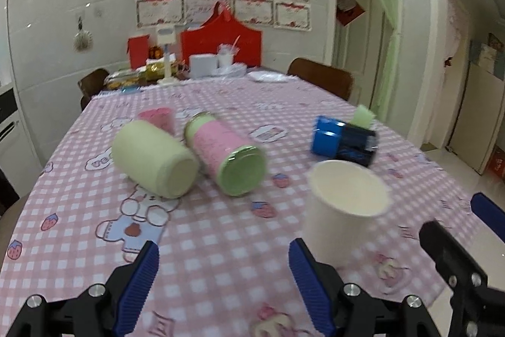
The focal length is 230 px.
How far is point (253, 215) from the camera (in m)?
0.27
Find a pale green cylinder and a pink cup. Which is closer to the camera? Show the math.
Pale green cylinder: at (154, 160), depth ~ 25.0 cm
Pink cup: at (160, 117), depth ~ 34.4 cm
Depths: 25.0 < 34.4
Closer to the camera: pale green cylinder
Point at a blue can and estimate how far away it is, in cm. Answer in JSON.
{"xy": [337, 139], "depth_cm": 33.1}
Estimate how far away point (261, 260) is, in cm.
21.6
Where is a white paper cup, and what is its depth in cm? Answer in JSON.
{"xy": [347, 195], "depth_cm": 19.6}
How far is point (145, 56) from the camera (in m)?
0.99
